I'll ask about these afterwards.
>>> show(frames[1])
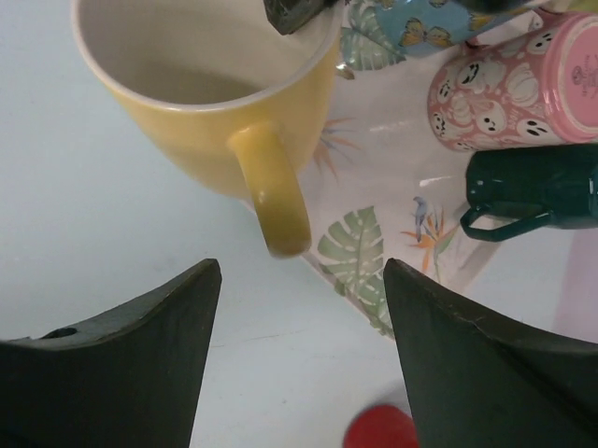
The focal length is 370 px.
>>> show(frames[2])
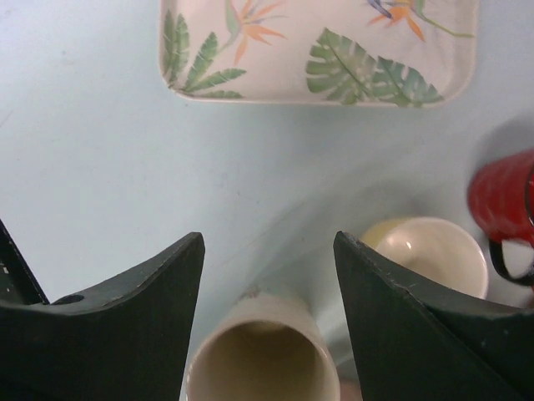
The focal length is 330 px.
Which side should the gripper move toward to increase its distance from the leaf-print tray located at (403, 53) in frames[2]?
left

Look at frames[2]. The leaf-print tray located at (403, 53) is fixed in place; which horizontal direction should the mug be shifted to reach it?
right

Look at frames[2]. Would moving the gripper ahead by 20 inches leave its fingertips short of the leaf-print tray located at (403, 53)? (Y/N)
N

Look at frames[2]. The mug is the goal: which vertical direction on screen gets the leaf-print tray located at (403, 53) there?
down

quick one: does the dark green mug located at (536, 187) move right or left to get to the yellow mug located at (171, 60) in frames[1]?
left

